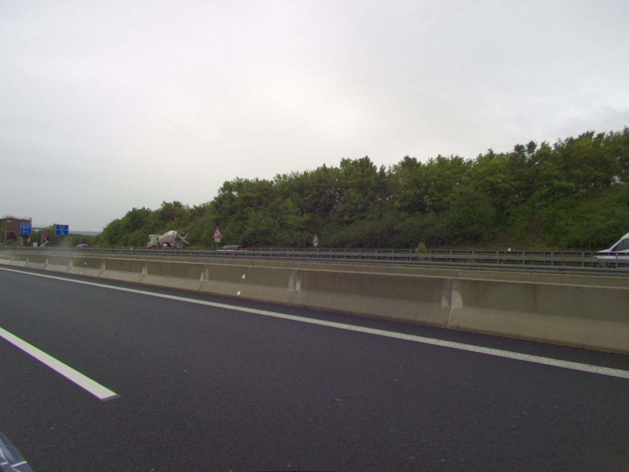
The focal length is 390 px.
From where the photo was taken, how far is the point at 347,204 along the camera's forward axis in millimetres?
54610

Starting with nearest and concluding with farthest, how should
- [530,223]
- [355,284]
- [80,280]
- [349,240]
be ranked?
[355,284] < [80,280] < [530,223] < [349,240]

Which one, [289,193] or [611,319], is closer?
[611,319]

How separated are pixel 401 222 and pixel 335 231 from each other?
9786mm

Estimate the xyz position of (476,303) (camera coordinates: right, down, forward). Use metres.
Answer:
(2.55, 1.03, 6.32)

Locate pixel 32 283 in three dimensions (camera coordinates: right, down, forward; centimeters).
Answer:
(-1063, 172, 1436)

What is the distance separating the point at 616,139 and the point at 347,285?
159 feet

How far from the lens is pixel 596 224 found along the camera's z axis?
35.4 m

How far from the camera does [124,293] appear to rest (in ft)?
36.5

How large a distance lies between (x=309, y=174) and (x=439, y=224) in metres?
29.9

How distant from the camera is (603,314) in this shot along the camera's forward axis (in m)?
5.37

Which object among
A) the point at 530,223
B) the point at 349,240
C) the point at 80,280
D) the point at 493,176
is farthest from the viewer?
the point at 349,240

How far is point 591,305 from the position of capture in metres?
5.47

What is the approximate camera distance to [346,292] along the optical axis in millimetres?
7950

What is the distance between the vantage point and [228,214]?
239ft

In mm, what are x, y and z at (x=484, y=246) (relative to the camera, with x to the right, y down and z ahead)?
(17772, 1005, 41968)

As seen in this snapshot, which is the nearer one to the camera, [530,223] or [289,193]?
[530,223]

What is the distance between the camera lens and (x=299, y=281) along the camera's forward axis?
345 inches

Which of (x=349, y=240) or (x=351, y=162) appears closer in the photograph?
(x=349, y=240)

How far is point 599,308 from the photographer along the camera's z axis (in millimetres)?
5412

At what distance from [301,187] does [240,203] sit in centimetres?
1149

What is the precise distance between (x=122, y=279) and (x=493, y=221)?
3820 centimetres

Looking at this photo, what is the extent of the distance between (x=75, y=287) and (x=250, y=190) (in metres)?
61.1
